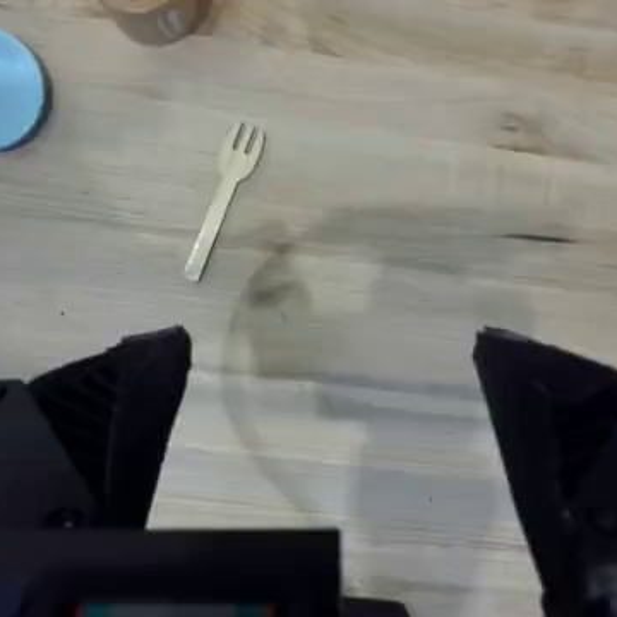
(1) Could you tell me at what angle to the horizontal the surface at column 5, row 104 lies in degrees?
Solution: 6
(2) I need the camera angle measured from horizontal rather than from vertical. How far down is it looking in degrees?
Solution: 84
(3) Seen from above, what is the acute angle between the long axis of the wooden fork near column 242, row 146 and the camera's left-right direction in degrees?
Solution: 71
